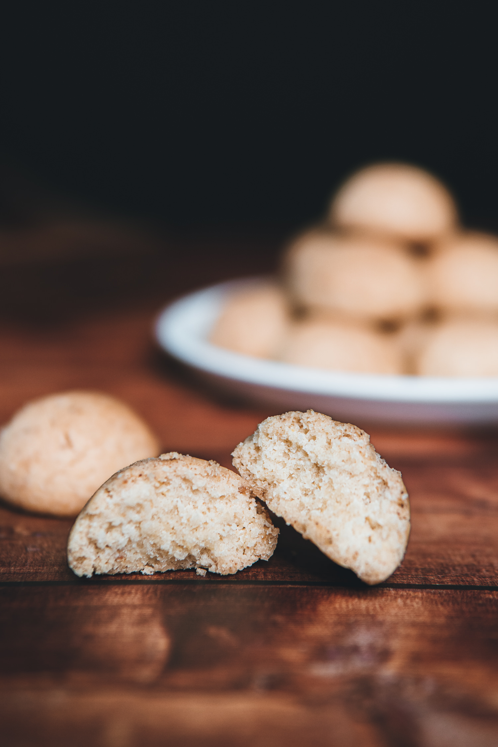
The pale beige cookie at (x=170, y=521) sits 21.9 centimeters from the camera.
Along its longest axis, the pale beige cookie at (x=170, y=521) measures 4.3 centimeters.
